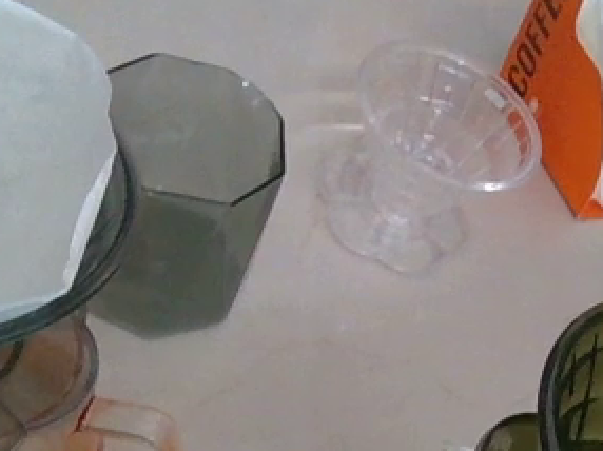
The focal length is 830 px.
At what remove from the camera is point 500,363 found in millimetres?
448

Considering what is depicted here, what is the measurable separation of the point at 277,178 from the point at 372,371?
4.86 inches

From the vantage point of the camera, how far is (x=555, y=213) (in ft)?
1.784

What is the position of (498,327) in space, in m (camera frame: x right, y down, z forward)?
(0.113, 0.058, 0.464)

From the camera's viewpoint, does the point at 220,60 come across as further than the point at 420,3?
No

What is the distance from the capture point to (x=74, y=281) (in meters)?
0.202

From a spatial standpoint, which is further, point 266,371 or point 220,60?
point 220,60

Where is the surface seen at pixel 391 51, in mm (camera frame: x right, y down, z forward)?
(49, -92, 454)

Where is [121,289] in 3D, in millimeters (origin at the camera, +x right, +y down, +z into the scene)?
(-77, 29, 371)

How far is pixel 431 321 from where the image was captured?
45.1 centimetres

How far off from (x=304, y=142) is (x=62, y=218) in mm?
314

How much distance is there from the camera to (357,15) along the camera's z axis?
60.9cm

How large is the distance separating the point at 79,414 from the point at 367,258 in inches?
8.90

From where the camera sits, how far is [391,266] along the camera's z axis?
466 mm

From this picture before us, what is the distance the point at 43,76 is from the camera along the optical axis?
0.229m

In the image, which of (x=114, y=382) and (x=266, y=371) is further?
(x=266, y=371)

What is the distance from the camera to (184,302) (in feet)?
1.246

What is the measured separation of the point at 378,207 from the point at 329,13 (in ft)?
0.593

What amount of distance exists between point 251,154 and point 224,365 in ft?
0.344

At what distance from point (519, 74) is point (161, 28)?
0.788 feet

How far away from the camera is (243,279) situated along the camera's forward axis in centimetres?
40.8

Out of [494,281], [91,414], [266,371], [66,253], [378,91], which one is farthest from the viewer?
[494,281]

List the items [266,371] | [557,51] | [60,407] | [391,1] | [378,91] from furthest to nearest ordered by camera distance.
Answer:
[391,1] > [557,51] > [378,91] > [266,371] > [60,407]
